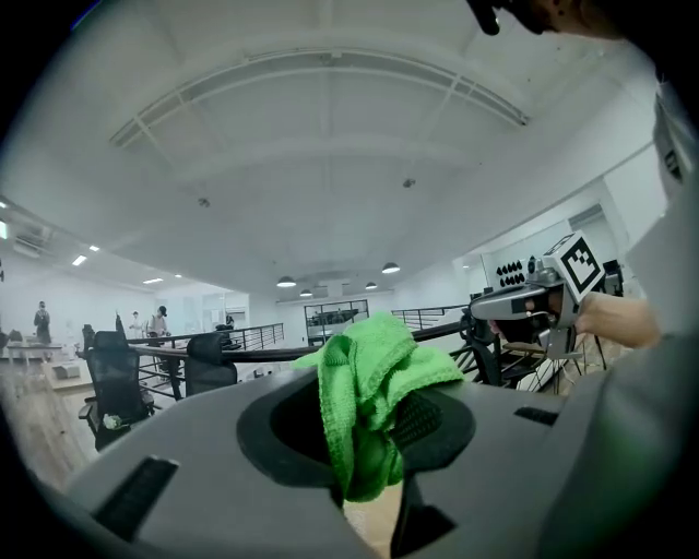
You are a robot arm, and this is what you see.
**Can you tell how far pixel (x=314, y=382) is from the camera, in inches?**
3.1

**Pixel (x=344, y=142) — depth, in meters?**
2.017

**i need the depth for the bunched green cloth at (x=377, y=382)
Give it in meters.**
0.078

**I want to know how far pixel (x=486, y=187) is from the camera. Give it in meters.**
2.430

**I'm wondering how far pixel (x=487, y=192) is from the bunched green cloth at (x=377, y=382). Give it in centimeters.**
402.0

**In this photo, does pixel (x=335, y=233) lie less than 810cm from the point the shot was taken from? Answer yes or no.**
Yes

